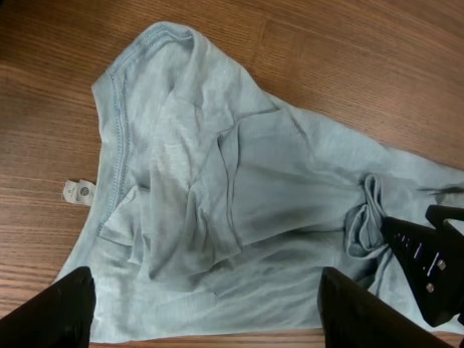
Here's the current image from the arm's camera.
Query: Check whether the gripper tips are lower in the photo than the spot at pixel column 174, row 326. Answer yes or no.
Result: no
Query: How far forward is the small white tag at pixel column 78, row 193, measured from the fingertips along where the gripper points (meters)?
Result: 0.133 meters
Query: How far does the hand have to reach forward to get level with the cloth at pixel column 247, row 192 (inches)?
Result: 6.5 inches
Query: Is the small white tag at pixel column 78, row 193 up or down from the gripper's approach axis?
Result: down
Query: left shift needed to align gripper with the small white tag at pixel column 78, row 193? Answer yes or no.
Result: yes
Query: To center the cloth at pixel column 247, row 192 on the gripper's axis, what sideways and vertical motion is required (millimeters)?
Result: right: 32 millimeters / down: 66 millimeters
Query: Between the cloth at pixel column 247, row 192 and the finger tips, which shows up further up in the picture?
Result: the cloth at pixel column 247, row 192
